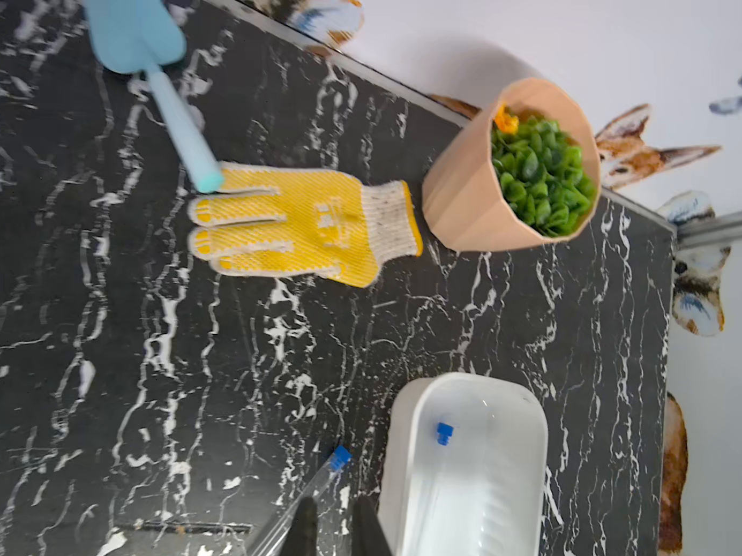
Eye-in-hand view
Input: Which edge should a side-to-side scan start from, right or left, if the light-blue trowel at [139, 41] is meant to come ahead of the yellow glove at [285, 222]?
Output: left
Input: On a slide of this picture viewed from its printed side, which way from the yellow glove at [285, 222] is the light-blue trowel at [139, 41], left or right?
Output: left
